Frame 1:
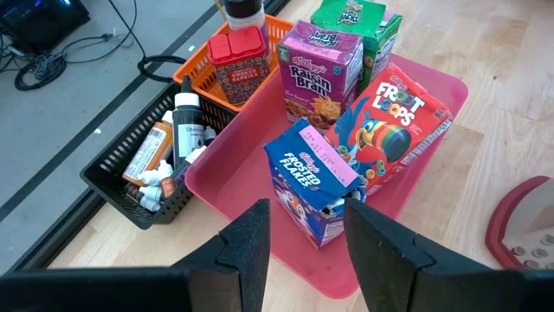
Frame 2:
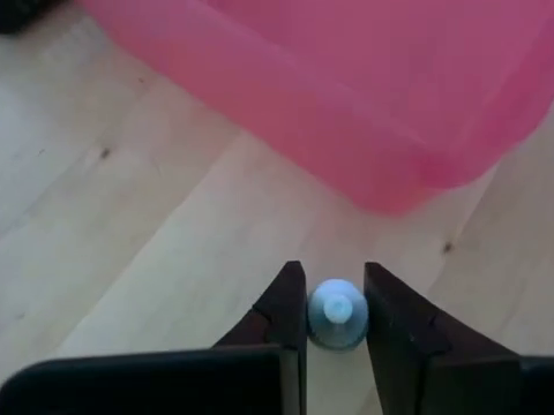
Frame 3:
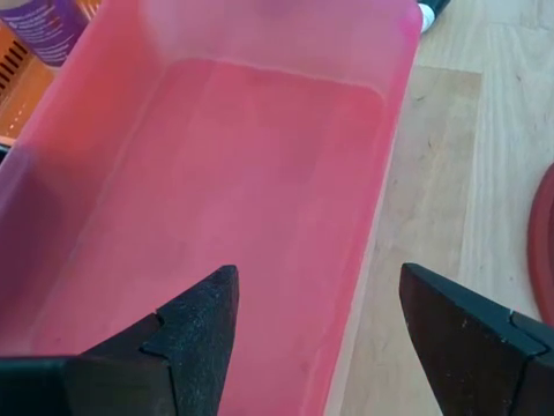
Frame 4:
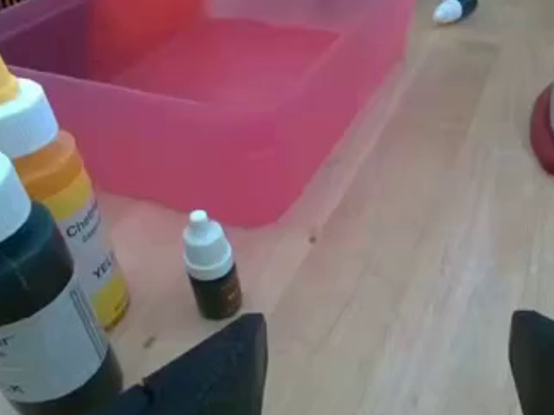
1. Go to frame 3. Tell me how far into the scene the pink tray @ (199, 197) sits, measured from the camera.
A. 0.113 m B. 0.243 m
B. 0.243 m
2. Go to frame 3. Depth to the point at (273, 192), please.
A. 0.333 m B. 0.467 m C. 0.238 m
C. 0.238 m
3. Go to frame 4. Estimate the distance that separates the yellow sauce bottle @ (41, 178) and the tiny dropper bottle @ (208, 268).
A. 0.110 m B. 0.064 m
B. 0.064 m
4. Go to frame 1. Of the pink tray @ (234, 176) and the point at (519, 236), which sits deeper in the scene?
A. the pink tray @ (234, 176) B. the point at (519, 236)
A. the pink tray @ (234, 176)
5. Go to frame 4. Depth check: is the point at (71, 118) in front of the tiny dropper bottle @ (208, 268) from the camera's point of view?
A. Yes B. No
B. No
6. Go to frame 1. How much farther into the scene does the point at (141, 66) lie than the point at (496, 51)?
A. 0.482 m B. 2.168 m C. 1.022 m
C. 1.022 m
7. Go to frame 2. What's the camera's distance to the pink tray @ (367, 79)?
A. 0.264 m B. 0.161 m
B. 0.161 m
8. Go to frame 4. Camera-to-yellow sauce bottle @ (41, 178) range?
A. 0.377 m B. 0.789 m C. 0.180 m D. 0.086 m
C. 0.180 m
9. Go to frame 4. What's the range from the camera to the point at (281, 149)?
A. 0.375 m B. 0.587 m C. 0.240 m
C. 0.240 m
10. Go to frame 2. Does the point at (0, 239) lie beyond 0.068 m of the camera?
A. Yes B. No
A. Yes
